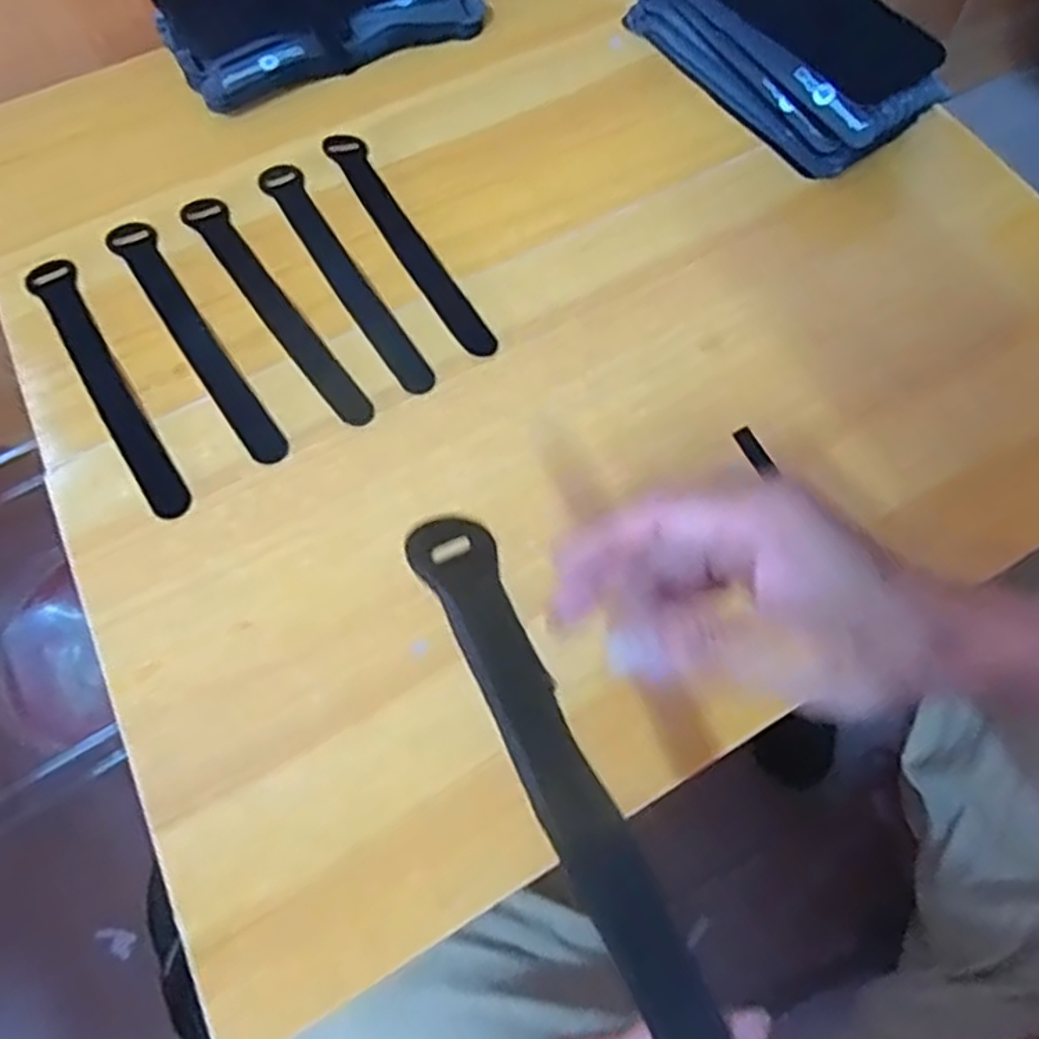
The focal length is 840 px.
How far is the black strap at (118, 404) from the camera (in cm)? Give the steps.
Edge pixels: (43, 263), (174, 519)
Physical span ≈ 16.1 cm
Apparent span = √((174 - 43)² + (519 - 263)²) = 288 px
Depth = focal length · physical span / apparent span = 840 · 16.1 / 288 = 47.0 cm
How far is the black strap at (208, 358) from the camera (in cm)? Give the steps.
Edge pixels: (123, 226), (282, 459)
Physical span ≈ 16.2 cm
Apparent span = √((282 - 123)² + (459 - 226)²) = 282 px
Depth = focal length · physical span / apparent span = 840 · 16.2 / 282 = 48.3 cm
